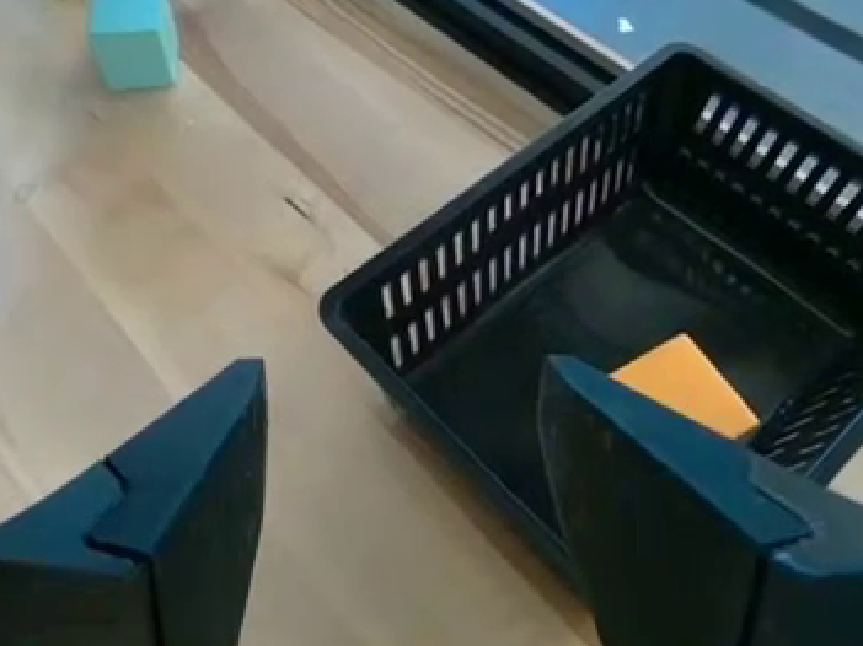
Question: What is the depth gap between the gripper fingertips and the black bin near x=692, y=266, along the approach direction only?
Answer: 16.0 centimeters

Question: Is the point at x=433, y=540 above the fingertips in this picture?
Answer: nope

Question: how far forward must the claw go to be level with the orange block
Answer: 9.6 centimeters

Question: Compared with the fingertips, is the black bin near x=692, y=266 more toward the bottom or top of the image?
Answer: top

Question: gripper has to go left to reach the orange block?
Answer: nope

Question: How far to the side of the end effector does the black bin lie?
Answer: right by 11.1 centimeters

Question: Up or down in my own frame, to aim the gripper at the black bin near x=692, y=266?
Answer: down

